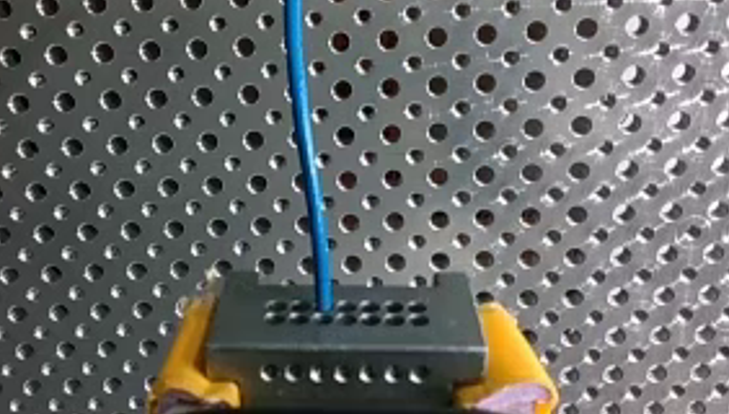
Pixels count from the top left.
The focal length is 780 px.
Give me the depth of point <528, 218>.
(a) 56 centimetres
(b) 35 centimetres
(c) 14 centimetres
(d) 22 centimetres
(b)
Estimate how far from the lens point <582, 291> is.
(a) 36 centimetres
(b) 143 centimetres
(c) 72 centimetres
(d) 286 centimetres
(a)
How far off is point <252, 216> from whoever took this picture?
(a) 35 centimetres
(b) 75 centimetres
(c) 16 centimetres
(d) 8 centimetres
(a)
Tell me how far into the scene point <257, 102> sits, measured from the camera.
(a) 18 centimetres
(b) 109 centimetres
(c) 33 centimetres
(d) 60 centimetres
(c)
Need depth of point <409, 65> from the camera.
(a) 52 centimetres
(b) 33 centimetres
(b)
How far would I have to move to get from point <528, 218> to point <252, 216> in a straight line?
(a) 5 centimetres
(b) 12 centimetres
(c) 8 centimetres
(b)
